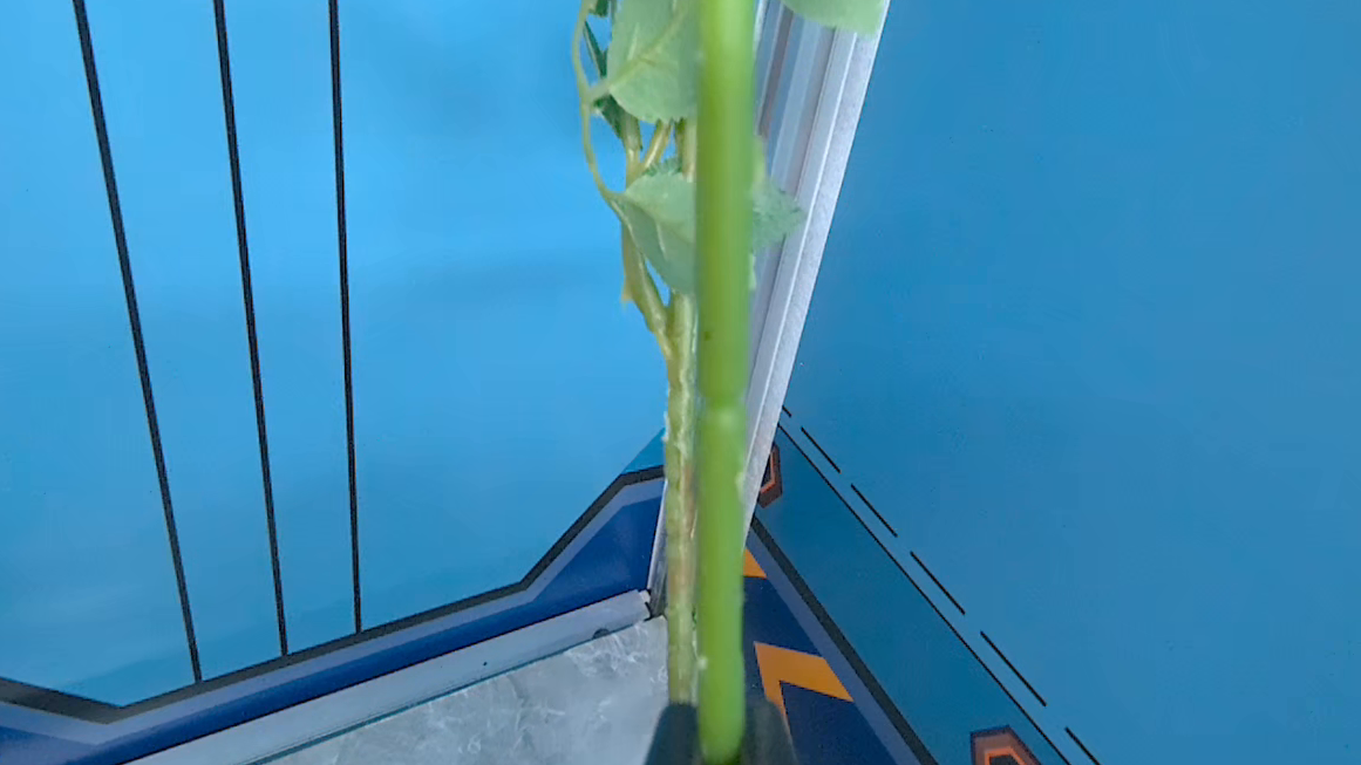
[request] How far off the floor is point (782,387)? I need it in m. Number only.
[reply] 0.16
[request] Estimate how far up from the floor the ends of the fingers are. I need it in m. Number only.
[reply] 0.31
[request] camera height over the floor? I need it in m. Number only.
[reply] 0.39
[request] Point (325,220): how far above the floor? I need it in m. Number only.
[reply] 0.25
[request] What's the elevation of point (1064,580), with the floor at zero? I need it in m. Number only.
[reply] 0.20
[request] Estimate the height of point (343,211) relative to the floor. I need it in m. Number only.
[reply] 0.25
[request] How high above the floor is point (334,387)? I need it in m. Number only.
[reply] 0.17
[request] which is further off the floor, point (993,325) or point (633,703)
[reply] point (993,325)
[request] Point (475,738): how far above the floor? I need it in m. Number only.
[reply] 0.00
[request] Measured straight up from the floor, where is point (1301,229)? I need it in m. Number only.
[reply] 0.34
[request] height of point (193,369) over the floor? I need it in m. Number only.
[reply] 0.19
